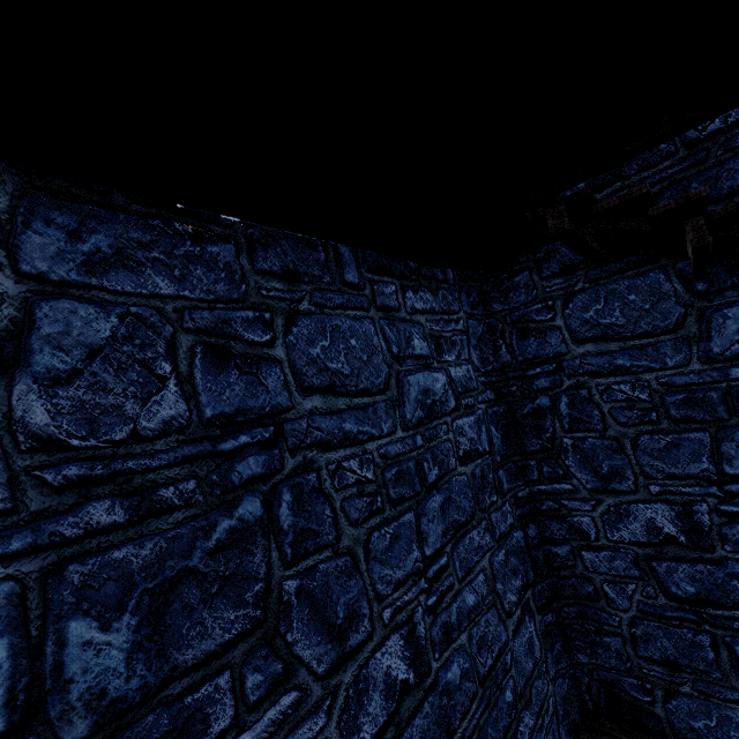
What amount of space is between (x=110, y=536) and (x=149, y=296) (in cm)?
135

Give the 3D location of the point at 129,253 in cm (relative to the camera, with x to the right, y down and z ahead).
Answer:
(-144, -70, 222)

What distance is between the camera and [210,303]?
2.53 meters

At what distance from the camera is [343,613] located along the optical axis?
2.78 m

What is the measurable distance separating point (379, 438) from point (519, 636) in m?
3.35

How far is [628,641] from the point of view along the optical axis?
4824mm

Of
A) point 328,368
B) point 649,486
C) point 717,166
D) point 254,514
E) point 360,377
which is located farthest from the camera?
point 649,486

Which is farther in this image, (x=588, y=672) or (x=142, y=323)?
(x=588, y=672)

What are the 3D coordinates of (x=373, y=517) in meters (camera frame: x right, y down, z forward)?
(0.04, 1.29, 3.21)

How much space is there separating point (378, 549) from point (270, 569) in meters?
1.05

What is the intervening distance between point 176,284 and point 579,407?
16.3ft

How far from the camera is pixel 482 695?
12.4 feet

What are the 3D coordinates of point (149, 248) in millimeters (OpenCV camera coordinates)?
(-1373, -753, 2307)

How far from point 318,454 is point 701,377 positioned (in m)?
4.36

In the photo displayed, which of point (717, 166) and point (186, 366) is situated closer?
point (186, 366)

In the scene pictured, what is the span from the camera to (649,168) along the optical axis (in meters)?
4.31

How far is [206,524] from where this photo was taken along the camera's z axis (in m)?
2.21

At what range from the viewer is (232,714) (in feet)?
6.90

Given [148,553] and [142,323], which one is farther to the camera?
[142,323]

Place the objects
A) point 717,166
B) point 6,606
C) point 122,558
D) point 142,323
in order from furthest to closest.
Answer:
1. point 717,166
2. point 142,323
3. point 122,558
4. point 6,606

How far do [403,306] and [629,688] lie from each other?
19.1 feet

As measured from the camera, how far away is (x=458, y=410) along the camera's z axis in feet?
15.2

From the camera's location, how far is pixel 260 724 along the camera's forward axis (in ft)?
7.22
